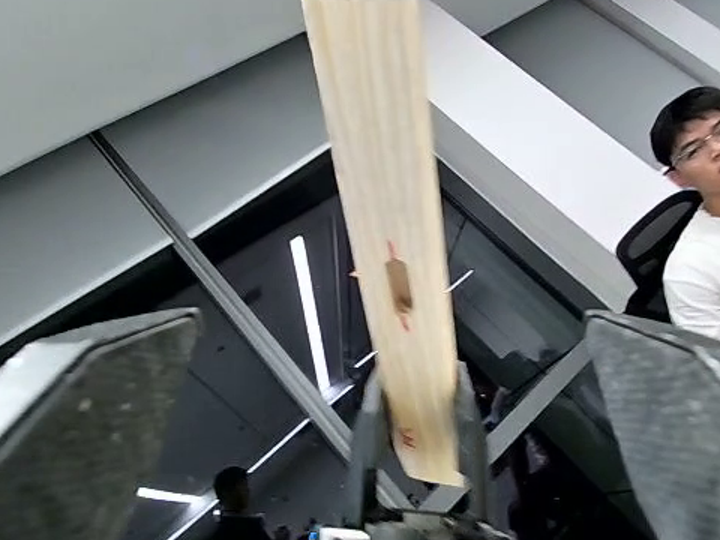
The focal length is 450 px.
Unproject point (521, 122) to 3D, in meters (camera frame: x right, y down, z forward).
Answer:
(0.671, -0.612, 1.881)

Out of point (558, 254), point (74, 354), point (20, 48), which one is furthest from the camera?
point (558, 254)

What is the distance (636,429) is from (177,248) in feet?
5.895

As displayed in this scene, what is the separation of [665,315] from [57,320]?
194.0 centimetres

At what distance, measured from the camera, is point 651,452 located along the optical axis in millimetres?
65

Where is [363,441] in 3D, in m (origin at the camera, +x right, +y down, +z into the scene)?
(0.002, 0.082, 0.215)

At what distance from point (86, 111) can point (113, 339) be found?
6.331 feet

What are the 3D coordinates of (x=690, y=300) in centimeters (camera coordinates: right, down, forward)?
(80.0, 7.4, 105.1)

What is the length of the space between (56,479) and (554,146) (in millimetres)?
2001

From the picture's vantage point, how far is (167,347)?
0.082 meters

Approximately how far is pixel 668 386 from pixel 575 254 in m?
1.829

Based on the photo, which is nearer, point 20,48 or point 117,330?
point 117,330

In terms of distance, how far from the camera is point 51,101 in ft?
5.182

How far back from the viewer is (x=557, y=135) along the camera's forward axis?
1.833 m

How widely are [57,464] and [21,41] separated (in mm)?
1772

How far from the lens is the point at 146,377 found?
0.246ft

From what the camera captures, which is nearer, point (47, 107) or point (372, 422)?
point (372, 422)

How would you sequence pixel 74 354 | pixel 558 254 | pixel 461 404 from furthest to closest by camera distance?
pixel 558 254 → pixel 461 404 → pixel 74 354

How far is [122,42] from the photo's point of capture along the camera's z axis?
157.8 centimetres

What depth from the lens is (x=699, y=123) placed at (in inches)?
37.12

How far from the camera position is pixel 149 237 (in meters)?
1.723

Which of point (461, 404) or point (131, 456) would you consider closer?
point (131, 456)

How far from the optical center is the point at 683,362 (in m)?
0.061
